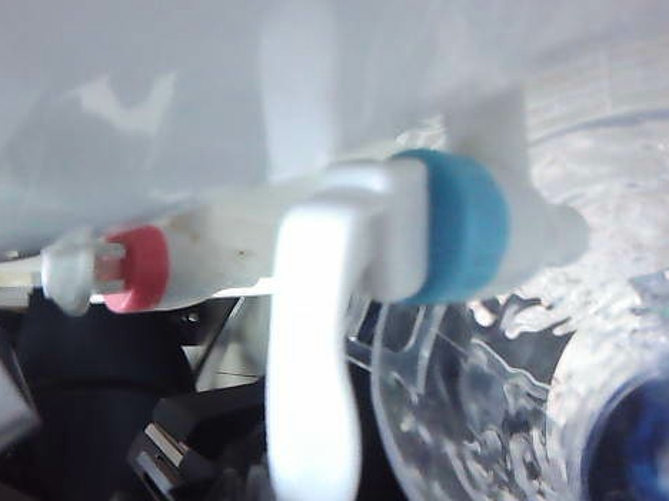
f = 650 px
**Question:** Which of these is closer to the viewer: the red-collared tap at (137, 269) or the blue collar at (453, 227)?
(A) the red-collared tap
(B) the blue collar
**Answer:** (B)

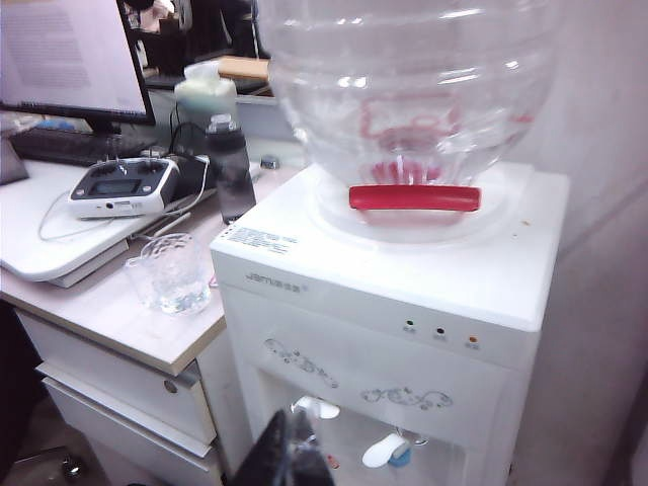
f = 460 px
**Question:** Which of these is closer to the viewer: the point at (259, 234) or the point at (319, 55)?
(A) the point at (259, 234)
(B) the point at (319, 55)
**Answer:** (B)

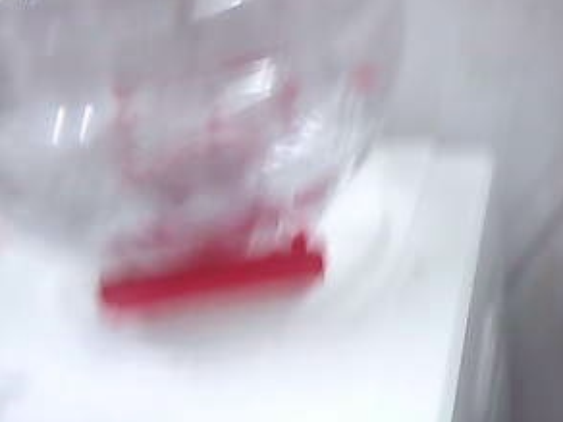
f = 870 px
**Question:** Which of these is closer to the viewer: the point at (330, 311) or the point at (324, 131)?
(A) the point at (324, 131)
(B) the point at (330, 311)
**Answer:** (A)

